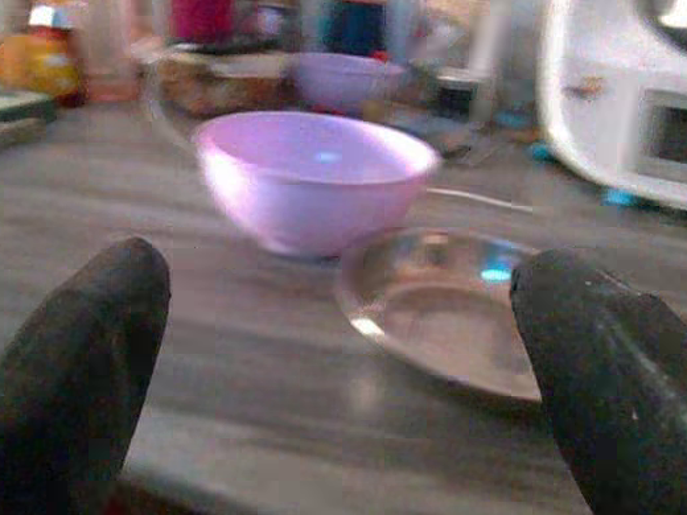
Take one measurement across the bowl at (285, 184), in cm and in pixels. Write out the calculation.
Real size ≈ 12.3 cm
Edges: (208, 184), (423, 184)
Apparent size = 423 − 208 = 215 px
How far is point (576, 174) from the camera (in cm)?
55.6
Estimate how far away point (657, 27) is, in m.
0.47
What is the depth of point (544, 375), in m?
0.09
